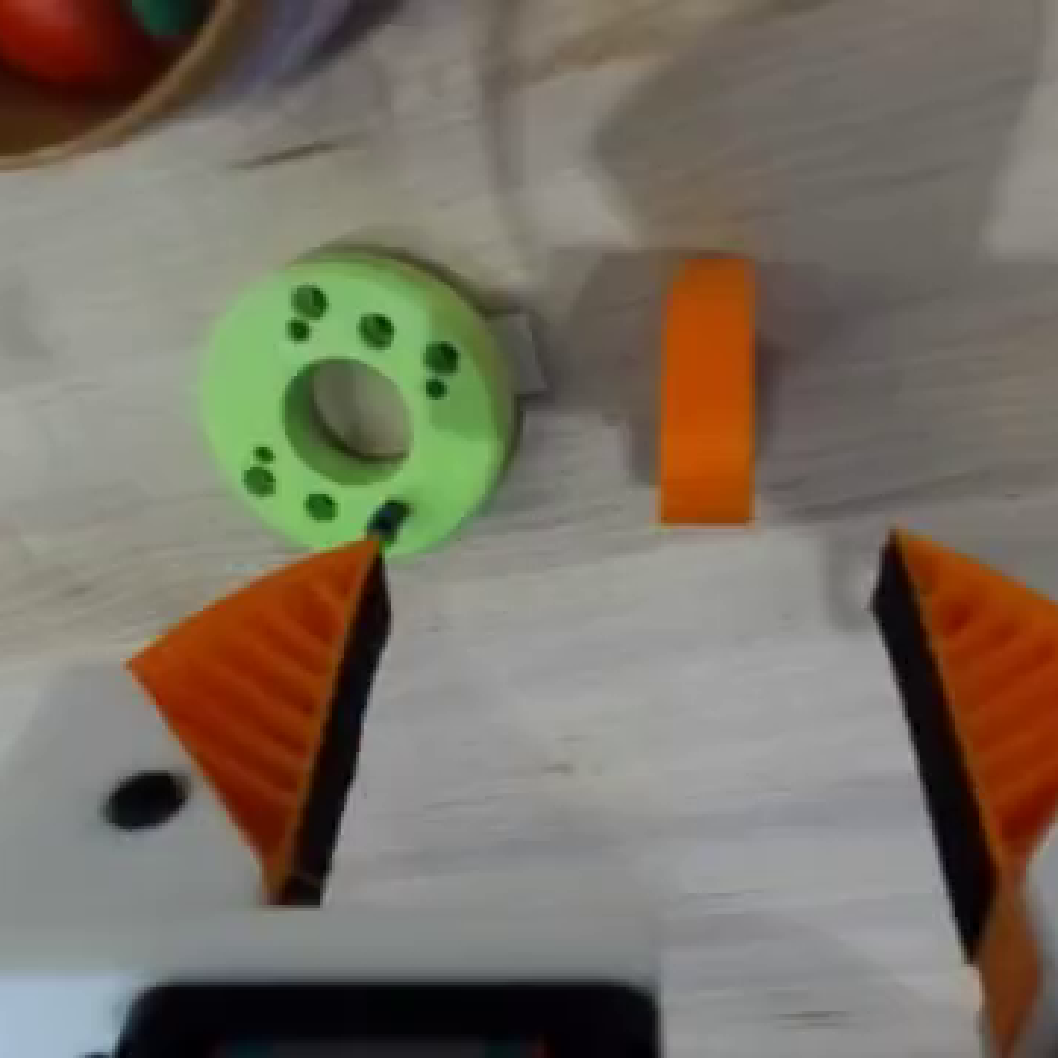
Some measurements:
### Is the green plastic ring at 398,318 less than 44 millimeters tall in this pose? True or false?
true

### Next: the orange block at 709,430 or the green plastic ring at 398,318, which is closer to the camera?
the orange block

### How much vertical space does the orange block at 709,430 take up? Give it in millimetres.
87 millimeters

